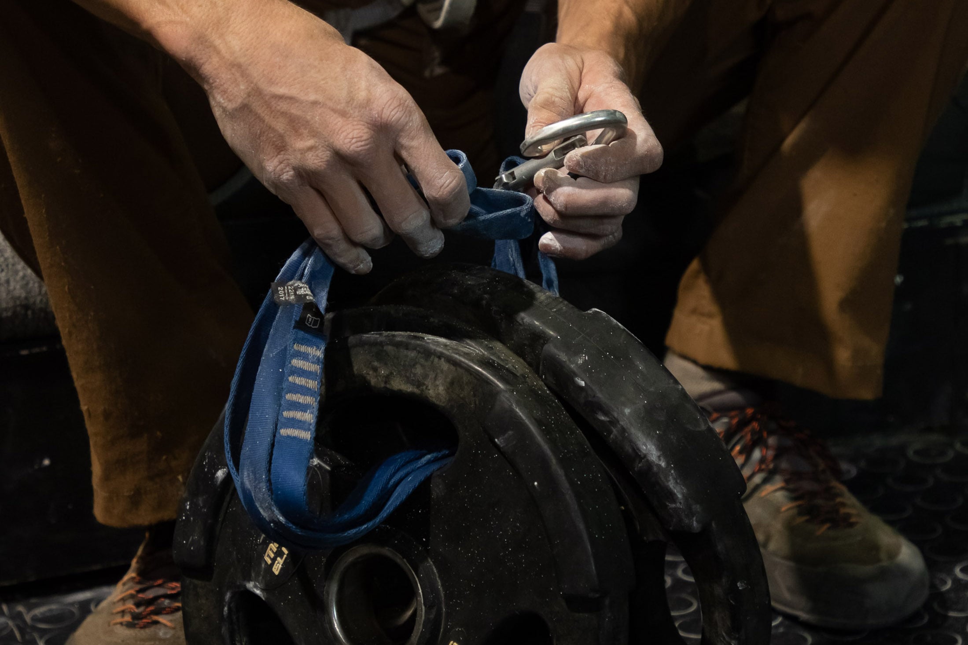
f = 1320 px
Query: Looking at this photo, what's the depth of the shoe at [809, 517]? No need to be exact.
Result: The shoe at [809, 517] is at a depth of 89cm.
Query: Depth reading at the blue webbing strap at [297, 391]? No need to be exact.
Result: The camera's distance to the blue webbing strap at [297, 391] comes out to 65cm.
